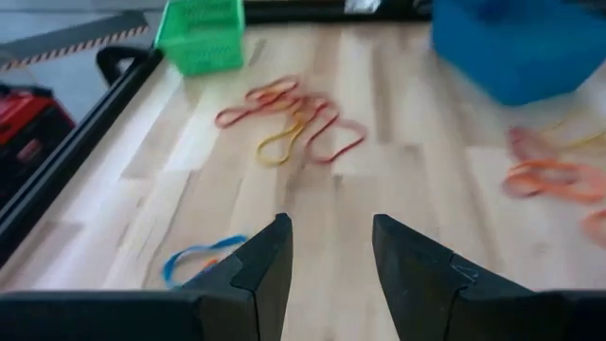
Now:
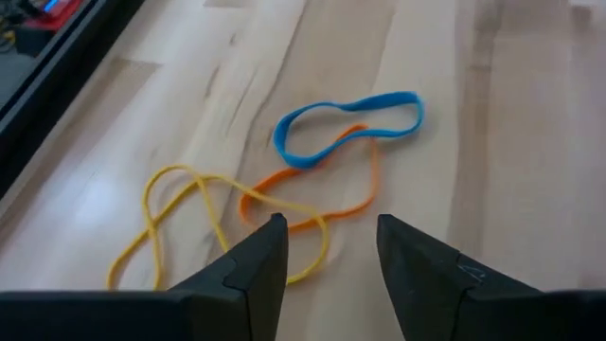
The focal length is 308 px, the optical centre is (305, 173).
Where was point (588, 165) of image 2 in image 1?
[335, 266]
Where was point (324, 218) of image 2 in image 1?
hidden
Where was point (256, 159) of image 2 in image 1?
[151, 288]
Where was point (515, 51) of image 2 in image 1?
[305, 202]
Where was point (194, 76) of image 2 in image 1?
[110, 232]
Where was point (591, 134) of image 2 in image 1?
[337, 248]
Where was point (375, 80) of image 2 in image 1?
[229, 227]
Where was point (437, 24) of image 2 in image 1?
[266, 186]
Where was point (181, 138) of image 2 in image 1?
[98, 280]
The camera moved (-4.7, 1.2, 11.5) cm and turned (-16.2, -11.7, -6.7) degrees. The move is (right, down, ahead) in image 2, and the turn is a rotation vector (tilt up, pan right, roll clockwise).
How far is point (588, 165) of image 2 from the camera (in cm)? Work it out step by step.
Same point in image 1: (335, 266)
Lens distortion: small
With the camera's turn undone = (335, 266) rotated by (16.2, 11.7, 6.7) degrees = (392, 184)
Parallax in x = 392 − 588 = -196 px
Pixels from centre = 392 − 305 = 87 px
Depth = (focal length × move right − pixels from centre × move ahead) / parallax = (308 × (-4.7) − 87 × 11.5) / (-196) = (-1447.6 − 1000.5) / (-196) = -2448.1 / (-196) = 12.5 cm
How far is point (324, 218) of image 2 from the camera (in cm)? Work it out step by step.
Same point in image 1: hidden, so can't triangulate
Depth ≈ 13.1 cm
